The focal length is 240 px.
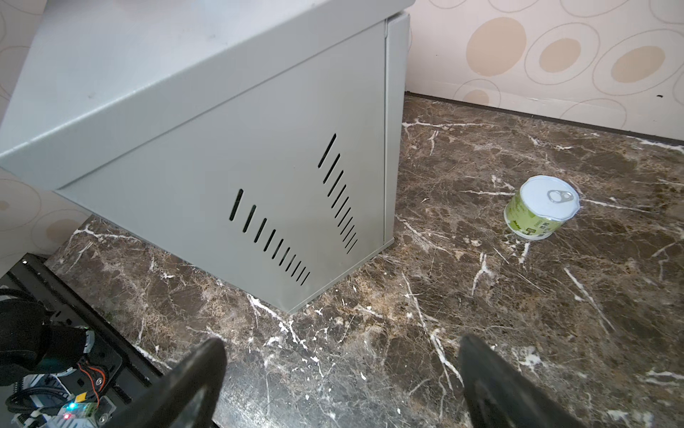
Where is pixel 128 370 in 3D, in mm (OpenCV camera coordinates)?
(-345, 241, 386)

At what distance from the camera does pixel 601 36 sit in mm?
405

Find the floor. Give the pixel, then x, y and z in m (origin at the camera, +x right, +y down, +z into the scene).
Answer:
(481, 296), at (0.211, 0.121, 0.362)

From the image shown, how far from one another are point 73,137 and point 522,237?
50.9 cm

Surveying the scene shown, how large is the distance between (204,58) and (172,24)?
0.153 ft

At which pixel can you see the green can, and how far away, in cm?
[540, 207], 35.2 cm

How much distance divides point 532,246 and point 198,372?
1.538ft

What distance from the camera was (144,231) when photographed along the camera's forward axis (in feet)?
0.482

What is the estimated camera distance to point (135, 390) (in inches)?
14.60

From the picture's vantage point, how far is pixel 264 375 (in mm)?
355

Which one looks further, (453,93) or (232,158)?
(453,93)

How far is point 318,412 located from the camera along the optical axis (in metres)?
0.324

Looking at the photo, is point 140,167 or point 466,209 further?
point 466,209

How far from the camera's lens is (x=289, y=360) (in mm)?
359

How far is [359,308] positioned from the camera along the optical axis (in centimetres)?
38.0

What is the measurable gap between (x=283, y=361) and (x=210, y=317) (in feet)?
0.496

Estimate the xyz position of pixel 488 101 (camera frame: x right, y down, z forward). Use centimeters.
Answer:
(34.9, -24.3, 56.8)

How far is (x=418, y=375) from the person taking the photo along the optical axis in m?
0.327

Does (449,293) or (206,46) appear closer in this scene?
(206,46)
